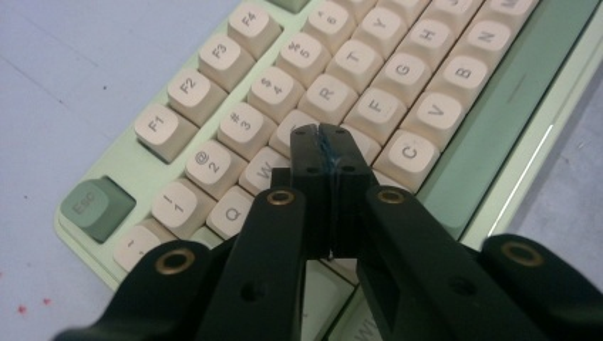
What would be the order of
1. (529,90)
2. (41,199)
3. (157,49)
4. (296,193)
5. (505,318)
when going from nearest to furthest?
(505,318)
(296,193)
(529,90)
(41,199)
(157,49)

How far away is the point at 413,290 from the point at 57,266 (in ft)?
0.540

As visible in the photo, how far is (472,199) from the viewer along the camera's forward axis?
3.91 inches

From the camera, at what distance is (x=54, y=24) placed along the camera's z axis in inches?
8.18

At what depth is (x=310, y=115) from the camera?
4.61 inches

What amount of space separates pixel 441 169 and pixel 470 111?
0.093 ft

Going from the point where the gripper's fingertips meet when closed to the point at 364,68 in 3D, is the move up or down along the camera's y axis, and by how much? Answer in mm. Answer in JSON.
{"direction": "up", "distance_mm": 35}

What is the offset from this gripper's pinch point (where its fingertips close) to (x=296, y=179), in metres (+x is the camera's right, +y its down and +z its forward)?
(-0.006, 0.007, -0.026)

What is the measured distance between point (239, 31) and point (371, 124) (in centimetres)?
6.6

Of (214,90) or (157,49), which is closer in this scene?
(214,90)

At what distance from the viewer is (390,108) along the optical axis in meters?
0.111

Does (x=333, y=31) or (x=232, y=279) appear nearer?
(x=232, y=279)

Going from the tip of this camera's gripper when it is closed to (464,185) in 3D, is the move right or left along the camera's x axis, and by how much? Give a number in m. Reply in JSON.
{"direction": "right", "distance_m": 0.048}

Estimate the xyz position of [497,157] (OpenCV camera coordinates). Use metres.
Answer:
(0.065, -0.005, 0.103)

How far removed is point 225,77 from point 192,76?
0.041 ft

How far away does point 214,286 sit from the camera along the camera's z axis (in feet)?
0.205

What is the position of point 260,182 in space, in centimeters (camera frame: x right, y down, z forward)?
(-1.4, 0.4, 10.9)

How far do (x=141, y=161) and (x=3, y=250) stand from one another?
0.326 ft

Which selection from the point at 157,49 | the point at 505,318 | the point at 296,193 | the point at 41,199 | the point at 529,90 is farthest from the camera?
the point at 157,49

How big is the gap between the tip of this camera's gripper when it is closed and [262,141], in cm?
2.2

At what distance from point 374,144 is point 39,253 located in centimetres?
16.6

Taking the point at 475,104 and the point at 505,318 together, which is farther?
the point at 475,104

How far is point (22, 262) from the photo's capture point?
14.9 centimetres

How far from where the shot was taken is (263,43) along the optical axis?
0.129 meters

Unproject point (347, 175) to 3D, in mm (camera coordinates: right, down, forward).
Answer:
(12, 1, 80)

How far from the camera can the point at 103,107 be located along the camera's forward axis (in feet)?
0.575

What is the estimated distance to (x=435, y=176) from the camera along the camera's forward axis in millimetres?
104
